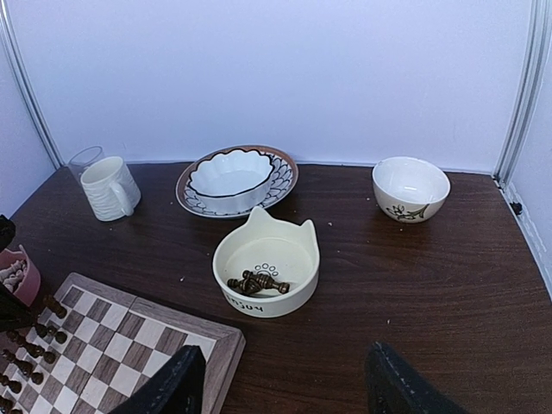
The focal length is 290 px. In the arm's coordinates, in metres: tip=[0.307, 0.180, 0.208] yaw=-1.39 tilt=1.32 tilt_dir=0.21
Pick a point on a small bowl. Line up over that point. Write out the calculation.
Small bowl: pixel (410, 187)
Spot straight below the gripper: below the image
Gap right in the image ≈ 0.187 m
Gap up in the image ≈ 0.319 m
Image right, in the arm's axes = (cos(yaw), sin(yaw)) = (cos(-1.39), sin(-1.39)) = (0.180, -0.984)
Image up, in the arm's axes = (-sin(yaw), cos(yaw)) = (0.984, 0.180)
Move = gap right × image right + gap up × image up = 0.187 × (0.180, -0.984) + 0.319 × (0.984, 0.180) = (0.348, -0.127) m
Target = tip + move = (0.307, 0.180) + (0.348, -0.127) = (0.655, 0.053) m
Distance to move = √(0.348² + (-0.127)²) = 0.370 m
Already lined up (within 0.02 m)? 0.370 ≥ 0.02, so no
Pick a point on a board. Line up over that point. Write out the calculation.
Board: pixel (123, 335)
Spot straight below the gripper: below the image
Gap right in the image ≈ -0.202 m
Gap up in the image ≈ 0.087 m
Image right, in the arm's axes = (cos(yaw), sin(yaw)) = (cos(-1.39), sin(-1.39)) = (0.180, -0.984)
Image up, in the arm's axes = (-sin(yaw), cos(yaw)) = (0.984, 0.180)
Move = gap right × image right + gap up × image up = -0.202 × (0.180, -0.984) + 0.087 × (0.984, 0.180) = (0.049, 0.214) m
Target = tip + move = (0.307, 0.180) + (0.049, 0.214) = (0.356, 0.394) m
Distance to move = √(0.049² + 0.214²) = 0.220 m
Already lined up (within 0.02 m)? 0.220 ≥ 0.02, so no
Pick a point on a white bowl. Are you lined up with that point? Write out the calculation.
White bowl: pixel (279, 249)
Spot straight below the gripper: below the image
Gap right in the image ≈ -0.025 m
Gap up in the image ≈ 0.225 m
Image right, in the arm's axes = (cos(yaw), sin(yaw)) = (cos(-1.39), sin(-1.39)) = (0.180, -0.984)
Image up, in the arm's axes = (-sin(yaw), cos(yaw)) = (0.984, 0.180)
Move = gap right × image right + gap up × image up = -0.025 × (0.180, -0.984) + 0.225 × (0.984, 0.180) = (0.217, 0.065) m
Target = tip + move = (0.307, 0.180) + (0.217, 0.065) = (0.524, 0.245) m
Distance to move = √(0.217² + 0.065²) = 0.227 m
Lined up (within 0.02 m)? 0.227 ≥ 0.02, so no
